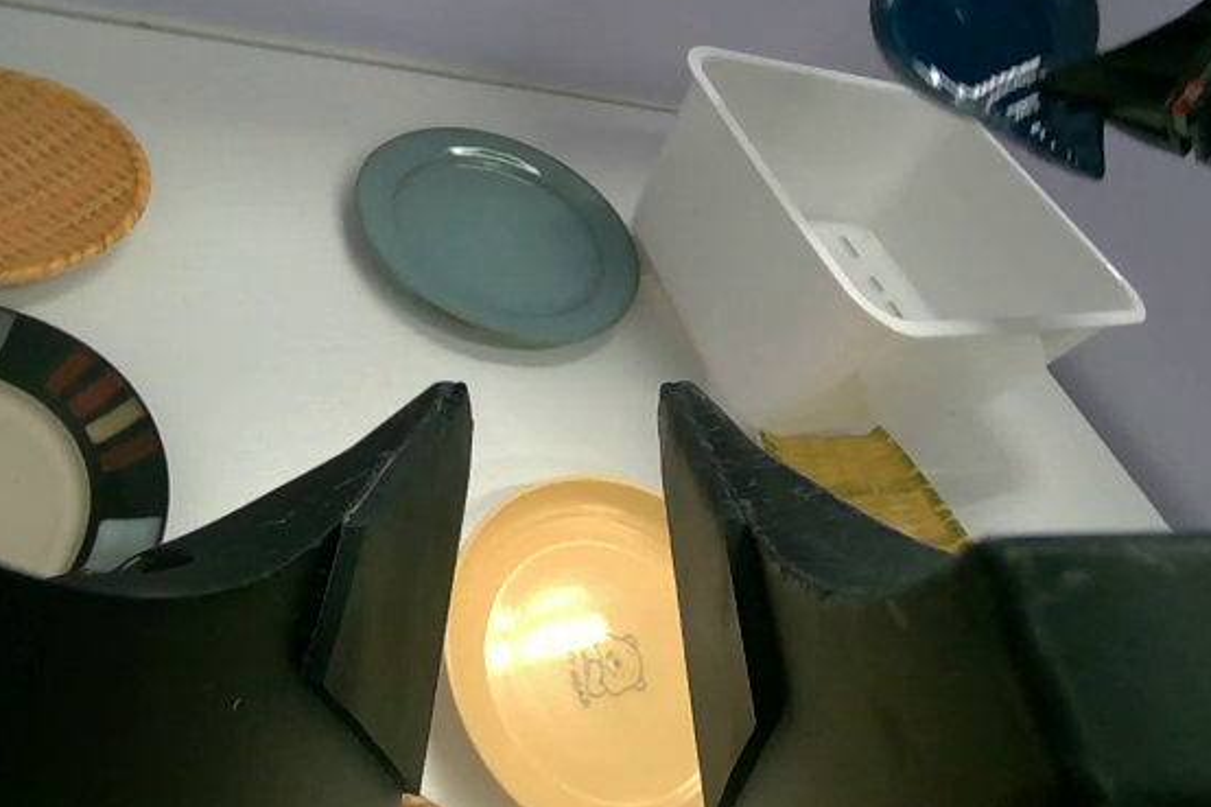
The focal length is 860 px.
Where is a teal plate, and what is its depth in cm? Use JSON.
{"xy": [479, 224], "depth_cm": 64.0}
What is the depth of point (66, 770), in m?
0.043
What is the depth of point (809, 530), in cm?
8.1
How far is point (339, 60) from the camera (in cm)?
71.9
